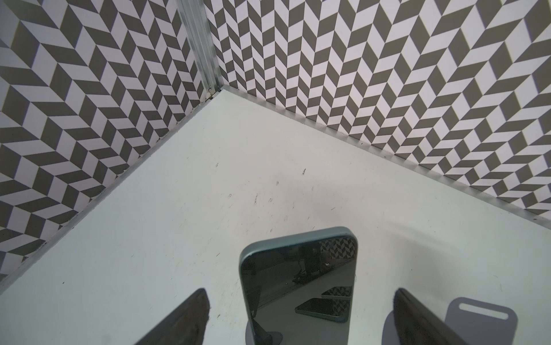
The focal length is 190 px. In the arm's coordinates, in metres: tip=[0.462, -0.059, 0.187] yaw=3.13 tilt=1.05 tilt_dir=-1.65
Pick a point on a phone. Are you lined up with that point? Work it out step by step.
Phone: pixel (291, 268)
Where the gripper would land if lowered vertically: (281, 315)
Error right in the image ~ 0.000 m
Error up in the image ~ 0.017 m
Image right, in the arm's axes = (cos(yaw), sin(yaw)) = (cos(3.13), sin(3.13)) = (-1.000, 0.012)
Image up, in the arm's axes = (-sin(yaw), cos(yaw)) = (-0.012, -1.000)
Move = error right * image right + error up * image up = 0.000 * (-1.000, 0.012) + 0.017 * (-0.012, -1.000) = (0.000, -0.017) m
Goal = tip + move = (0.462, -0.059) + (0.000, -0.017) = (0.462, -0.076) m
Length of the move = sqrt(0.000**2 + (-0.017)**2) = 0.017 m
Lined up (within 0.02 m)? 0.017 < 0.02, so yes
